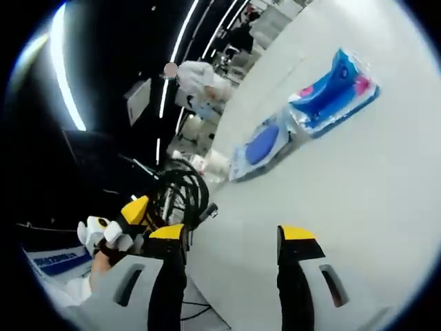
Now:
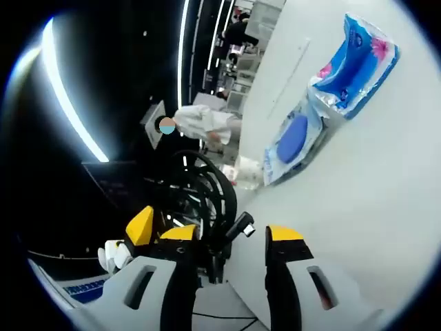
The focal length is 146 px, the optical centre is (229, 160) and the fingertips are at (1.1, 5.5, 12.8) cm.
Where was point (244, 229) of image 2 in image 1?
[206, 218]
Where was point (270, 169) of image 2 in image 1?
[236, 166]
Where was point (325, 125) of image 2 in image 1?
[291, 138]
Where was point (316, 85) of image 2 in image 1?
[293, 102]
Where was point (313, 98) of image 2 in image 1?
[287, 113]
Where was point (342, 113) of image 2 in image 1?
[308, 132]
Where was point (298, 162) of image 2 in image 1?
[261, 165]
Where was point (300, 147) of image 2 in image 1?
[267, 152]
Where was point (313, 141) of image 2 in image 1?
[278, 150]
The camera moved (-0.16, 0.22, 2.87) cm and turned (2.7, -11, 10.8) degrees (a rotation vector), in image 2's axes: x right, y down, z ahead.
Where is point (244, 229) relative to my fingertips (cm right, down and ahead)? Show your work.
Match in image 1: (206, 218)
Lens distortion: small
Corrected for the turn = (206, 218) rotated by (-2.7, 11, -10.8) degrees = (246, 227)
Disparity in x = 246 − 244 = 2 px, too small to triangulate
Depth by eye ≈ 11.7 cm
Right of the camera ≈ 1.3 cm
Down from the camera ≈ 6.0 cm
Offset = (right, down, depth) − fingertips = (1.3, 6.0, 11.7) − (1.1, 5.5, 12.8) = (0.2, 0.5, -1.1) cm
Would closing now pinch that exact spot? yes
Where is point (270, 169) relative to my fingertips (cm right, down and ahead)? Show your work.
Match in image 1: (236, 166)
Lens distortion: small
Corrected for the turn = (236, 166) rotated by (-2.7, 11, -10.8) degrees = (266, 169)
Disparity in x = 266 − 270 = -4 px, too small to triangulate
Depth by eye ≈ 33.3 cm
Right of the camera ≈ 9.6 cm
Down from the camera ≈ 2.0 cm
Offset = (right, down, depth) − fingertips = (9.6, 2.0, 33.3) − (1.1, 5.5, 12.8) = (8.5, -3.5, 20.5) cm
Would closing now pinch that exact spot? no
